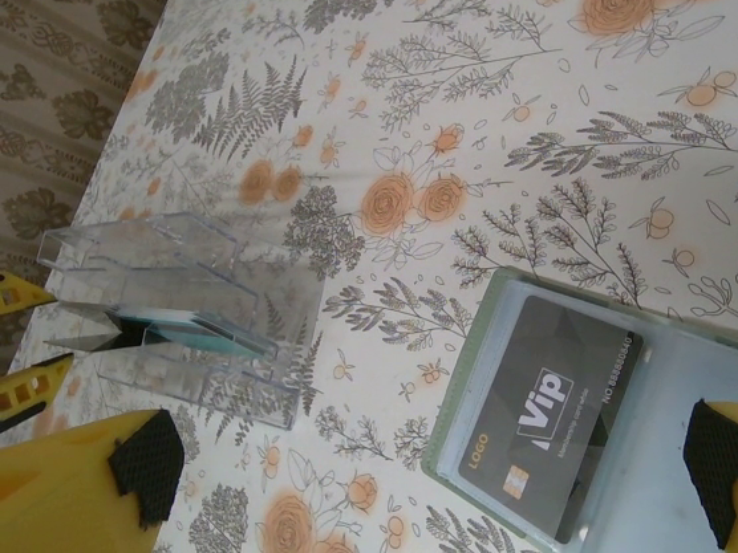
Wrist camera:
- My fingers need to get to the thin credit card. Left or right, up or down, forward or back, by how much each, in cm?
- Right 4.4 cm, down 9.5 cm, forward 8.6 cm
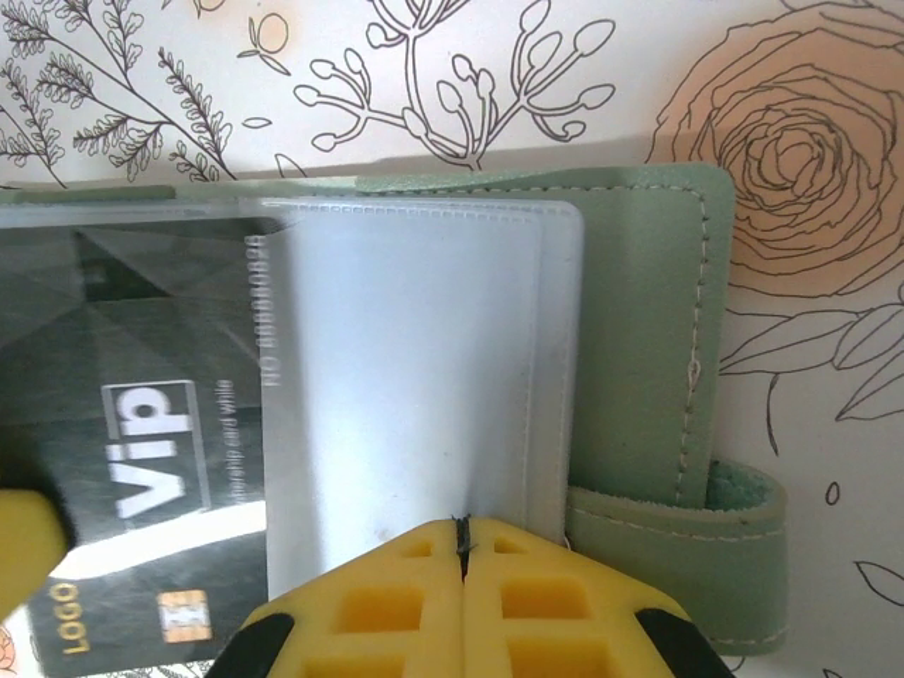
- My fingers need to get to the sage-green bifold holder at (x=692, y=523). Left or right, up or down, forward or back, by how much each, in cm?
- Right 3.0 cm, up 1.9 cm, back 1.4 cm
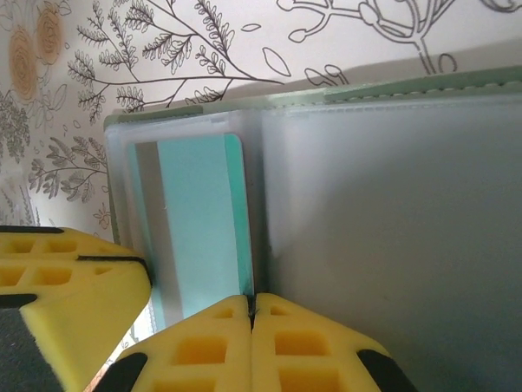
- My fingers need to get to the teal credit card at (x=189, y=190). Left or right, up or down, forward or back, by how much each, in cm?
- Left 1.9 cm, up 2.5 cm, forward 2.5 cm
